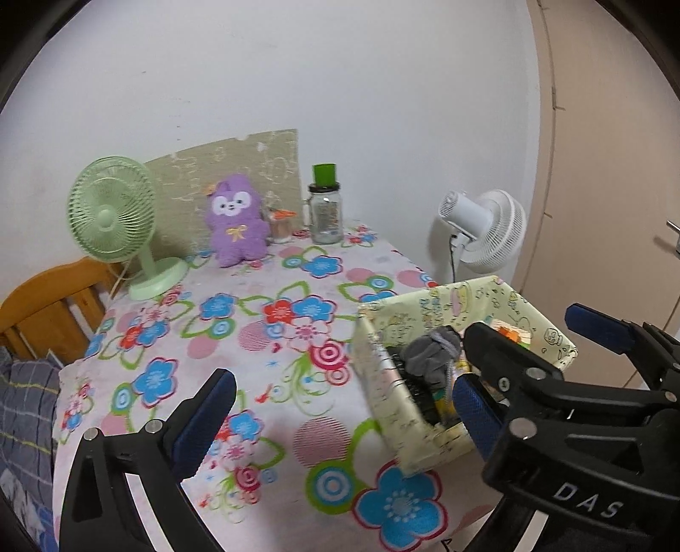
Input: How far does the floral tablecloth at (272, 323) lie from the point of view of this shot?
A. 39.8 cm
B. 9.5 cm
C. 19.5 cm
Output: A
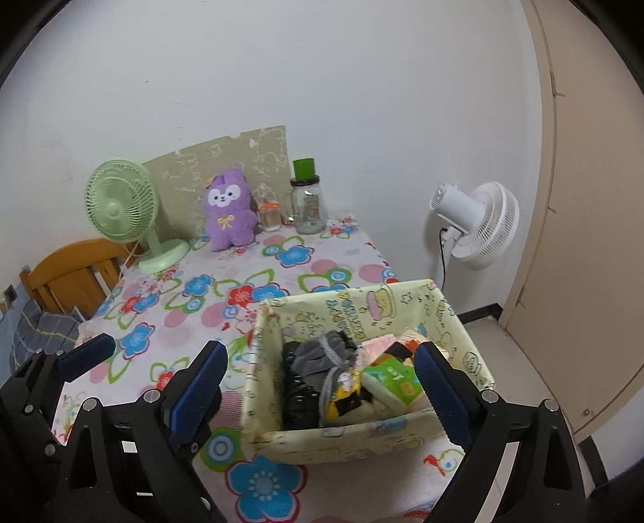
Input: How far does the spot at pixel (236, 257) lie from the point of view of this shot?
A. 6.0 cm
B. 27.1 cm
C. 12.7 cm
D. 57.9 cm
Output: D
